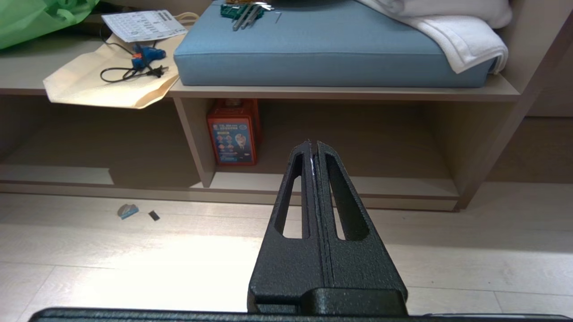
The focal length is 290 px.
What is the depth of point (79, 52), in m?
0.854
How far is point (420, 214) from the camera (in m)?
0.914
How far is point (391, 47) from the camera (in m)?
0.630
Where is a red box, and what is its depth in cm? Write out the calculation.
Location: (229, 120)
Edges: (211, 132), (254, 132)
Apparent size = 254 - 211 = 43 px
Actual size: about 13.6 cm
Distance from the camera = focal length * actual size / apparent size = 290 * 13.6 / 43 = 91.7 cm
